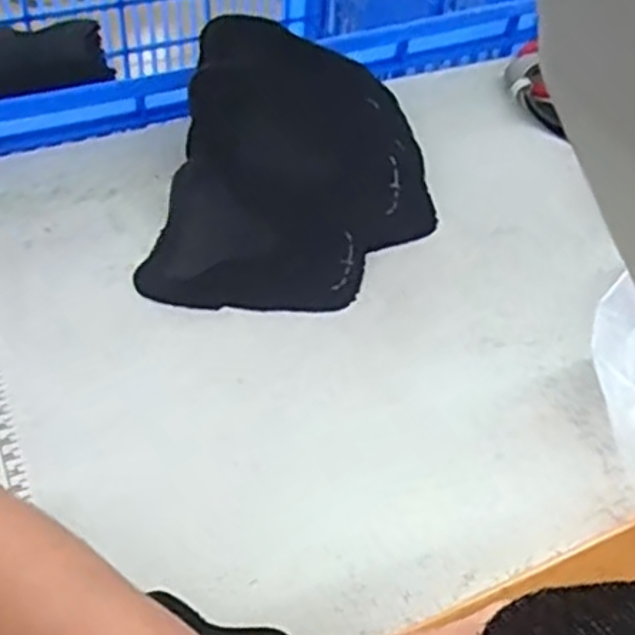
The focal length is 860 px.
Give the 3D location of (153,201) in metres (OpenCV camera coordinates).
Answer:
(-0.112, -0.079, 0.583)

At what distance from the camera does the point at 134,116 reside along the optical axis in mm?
660

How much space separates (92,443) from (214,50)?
319mm

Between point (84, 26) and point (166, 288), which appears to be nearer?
point (166, 288)

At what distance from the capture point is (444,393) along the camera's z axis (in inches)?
18.58

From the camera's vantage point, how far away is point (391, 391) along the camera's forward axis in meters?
0.471

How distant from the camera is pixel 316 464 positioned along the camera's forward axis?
433mm

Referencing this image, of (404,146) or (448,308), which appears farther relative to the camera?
(404,146)

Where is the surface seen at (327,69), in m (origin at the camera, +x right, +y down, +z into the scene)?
(0.007, -0.172, 0.602)

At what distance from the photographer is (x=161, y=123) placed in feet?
2.198

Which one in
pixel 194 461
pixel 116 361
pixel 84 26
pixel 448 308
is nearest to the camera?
pixel 194 461

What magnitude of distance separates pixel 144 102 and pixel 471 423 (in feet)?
1.182

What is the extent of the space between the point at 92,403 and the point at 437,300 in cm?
21.3

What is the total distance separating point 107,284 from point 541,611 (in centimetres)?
40.5

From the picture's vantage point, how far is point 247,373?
47.1cm

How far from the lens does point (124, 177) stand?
0.611 meters

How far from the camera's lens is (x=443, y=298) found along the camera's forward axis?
20.82 inches

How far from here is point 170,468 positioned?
1.399 ft

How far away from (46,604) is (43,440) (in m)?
0.213

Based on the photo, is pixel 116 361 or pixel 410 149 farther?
pixel 410 149

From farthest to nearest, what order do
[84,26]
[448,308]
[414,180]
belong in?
[84,26]
[414,180]
[448,308]

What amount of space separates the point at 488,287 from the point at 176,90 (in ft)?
0.936

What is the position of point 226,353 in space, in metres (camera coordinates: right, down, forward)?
(-0.051, 0.020, 0.481)
